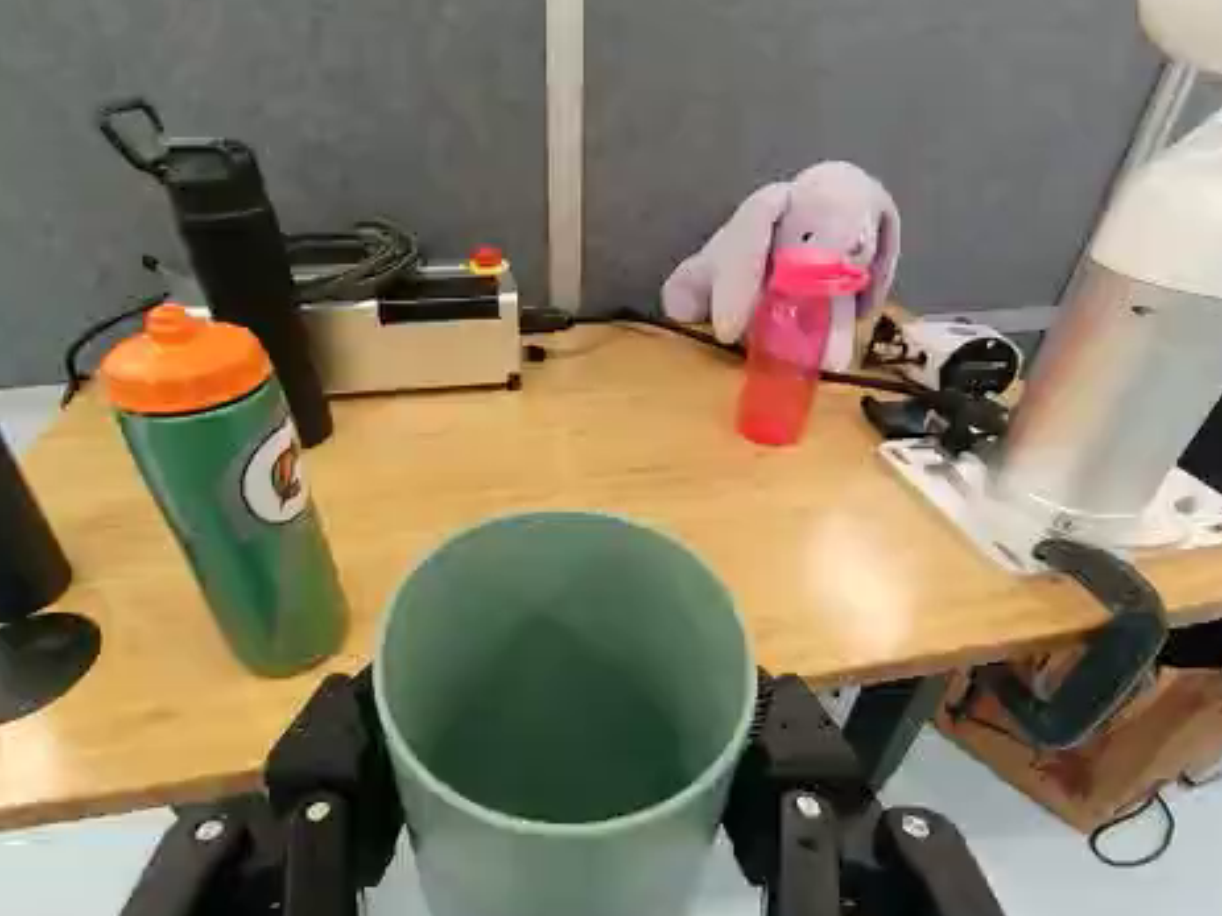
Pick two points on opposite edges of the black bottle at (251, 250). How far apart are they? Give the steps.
Physical size ≈ 7.7 cm
Opposite edges: (198, 282), (280, 233)
Size in the image = sqrt((280 - 198)^2 + (282 - 233)^2) = 96 px
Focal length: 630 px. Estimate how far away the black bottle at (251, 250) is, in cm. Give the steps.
Distance from the camera = focal length * physical size / size in the image = 630 * 7.7 / 96 = 50.5 cm
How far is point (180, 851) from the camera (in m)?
0.113
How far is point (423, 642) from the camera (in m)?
0.142
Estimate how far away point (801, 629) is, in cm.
44.0
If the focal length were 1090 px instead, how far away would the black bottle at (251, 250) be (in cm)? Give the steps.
Distance from the camera = focal length * physical size / size in the image = 1090 * 7.7 / 96 = 87.4 cm
